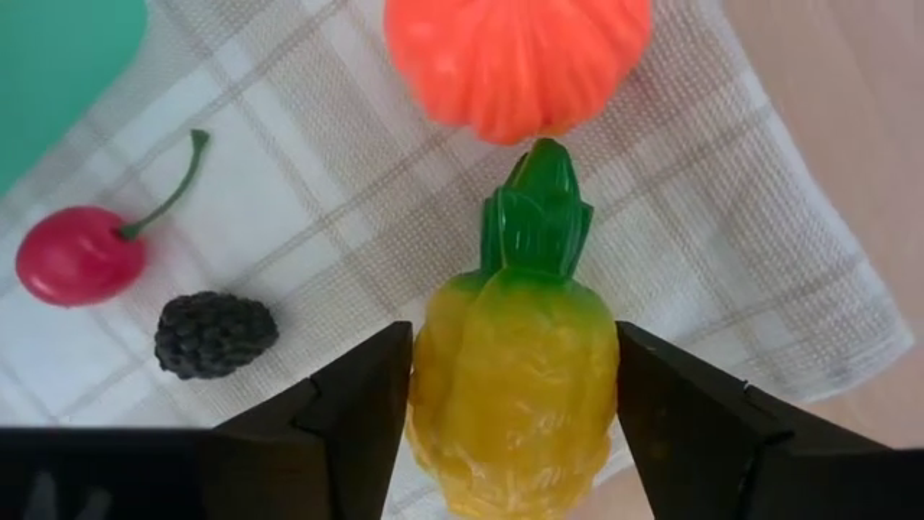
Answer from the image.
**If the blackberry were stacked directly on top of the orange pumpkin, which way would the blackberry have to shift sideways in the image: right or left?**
Right.

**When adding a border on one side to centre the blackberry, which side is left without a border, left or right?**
Right.

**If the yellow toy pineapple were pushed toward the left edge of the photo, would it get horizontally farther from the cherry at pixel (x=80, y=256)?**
No.

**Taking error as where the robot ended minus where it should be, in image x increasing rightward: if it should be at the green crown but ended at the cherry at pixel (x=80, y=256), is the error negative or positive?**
Negative.

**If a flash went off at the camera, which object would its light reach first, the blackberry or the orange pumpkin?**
The orange pumpkin.

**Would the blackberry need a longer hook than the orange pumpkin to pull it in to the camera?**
Yes.

